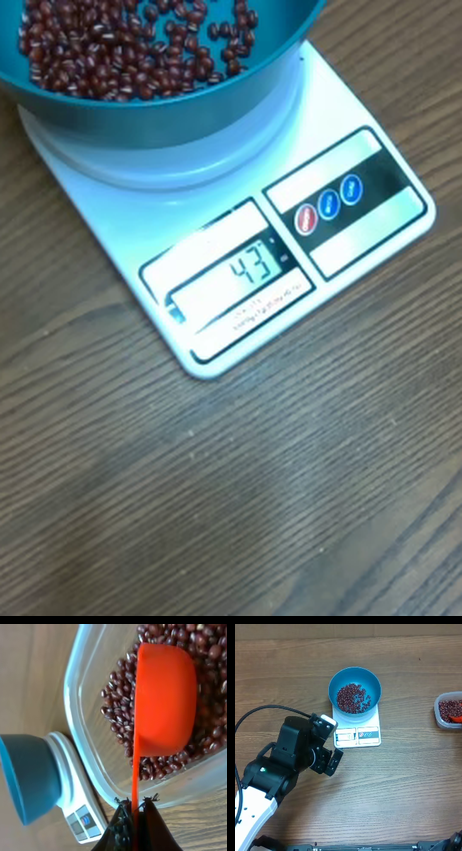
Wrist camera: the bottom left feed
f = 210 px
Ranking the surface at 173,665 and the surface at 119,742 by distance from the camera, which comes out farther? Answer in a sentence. The surface at 119,742 is further.
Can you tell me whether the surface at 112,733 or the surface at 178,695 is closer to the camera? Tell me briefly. Should be the surface at 178,695.
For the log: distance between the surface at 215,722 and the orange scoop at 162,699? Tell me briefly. Just about 3.5 centimeters.
